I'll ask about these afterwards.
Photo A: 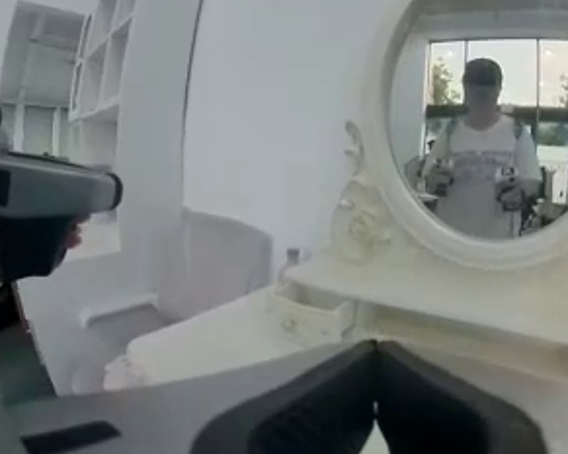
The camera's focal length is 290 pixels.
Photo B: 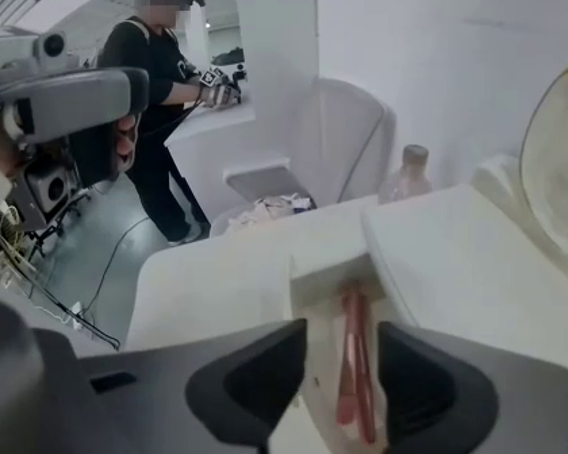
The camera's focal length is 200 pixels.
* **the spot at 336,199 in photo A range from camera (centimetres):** 70.1
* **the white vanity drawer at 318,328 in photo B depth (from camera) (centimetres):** 16.9
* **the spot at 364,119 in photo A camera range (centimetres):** 56.6
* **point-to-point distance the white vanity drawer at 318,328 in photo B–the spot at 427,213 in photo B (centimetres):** 13.8
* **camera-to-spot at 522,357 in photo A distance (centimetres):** 38.2
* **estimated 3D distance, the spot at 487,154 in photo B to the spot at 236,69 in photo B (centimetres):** 186.7
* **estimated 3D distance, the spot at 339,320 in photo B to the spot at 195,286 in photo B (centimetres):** 18.3
